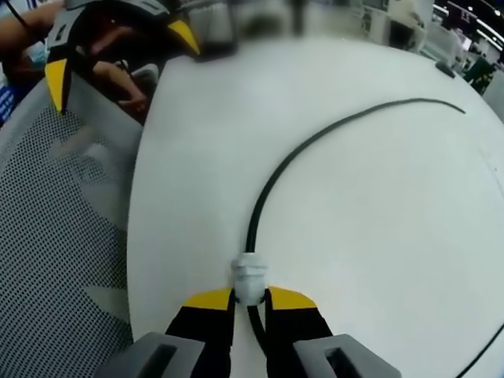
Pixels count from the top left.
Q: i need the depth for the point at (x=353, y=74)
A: 11.7 inches
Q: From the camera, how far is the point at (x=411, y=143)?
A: 8.0 inches
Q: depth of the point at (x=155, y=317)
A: 4.9 inches
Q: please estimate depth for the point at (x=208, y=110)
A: 10.0 inches
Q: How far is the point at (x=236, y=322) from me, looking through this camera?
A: 4.9 inches
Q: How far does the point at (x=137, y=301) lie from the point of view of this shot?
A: 5.2 inches
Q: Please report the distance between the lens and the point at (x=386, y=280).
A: 5.0 inches
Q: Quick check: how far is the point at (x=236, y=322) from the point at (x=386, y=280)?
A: 4.9 inches
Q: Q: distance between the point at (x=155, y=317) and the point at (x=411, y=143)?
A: 13.5 inches
